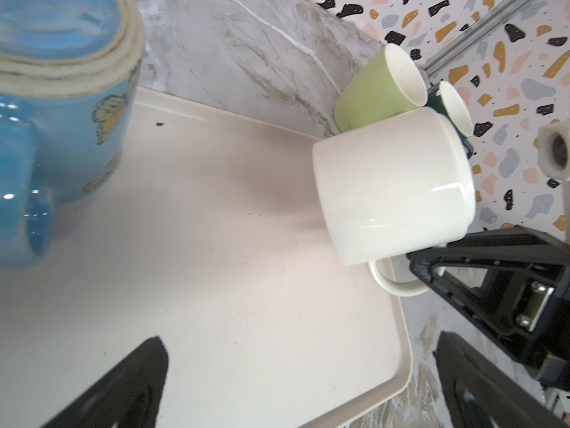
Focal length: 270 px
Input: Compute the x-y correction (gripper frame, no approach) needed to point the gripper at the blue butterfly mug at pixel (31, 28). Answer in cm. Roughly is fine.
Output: 9cm to the left and 9cm up.
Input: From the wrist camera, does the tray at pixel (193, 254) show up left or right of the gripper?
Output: Left.
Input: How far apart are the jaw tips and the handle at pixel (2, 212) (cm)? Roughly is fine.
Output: 11cm.
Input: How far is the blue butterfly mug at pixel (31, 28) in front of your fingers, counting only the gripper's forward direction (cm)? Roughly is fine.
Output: 5cm.
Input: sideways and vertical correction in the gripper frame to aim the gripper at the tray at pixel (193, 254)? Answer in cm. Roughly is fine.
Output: 9cm to the left and 5cm down.
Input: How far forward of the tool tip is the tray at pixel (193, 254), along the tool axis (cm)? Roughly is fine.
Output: 11cm.
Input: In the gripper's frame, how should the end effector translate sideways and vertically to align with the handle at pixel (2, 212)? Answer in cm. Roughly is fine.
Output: 10cm to the left and 4cm up.
